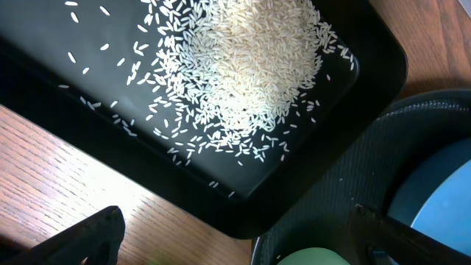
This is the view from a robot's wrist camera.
The horizontal offset in the image from the tool tip to the black tray at [41, 34] is 0.127 meters left.
In gripper coordinates, the vertical delta from the gripper's pointing axis to the black tray at [41, 34] is 0.062 meters up.
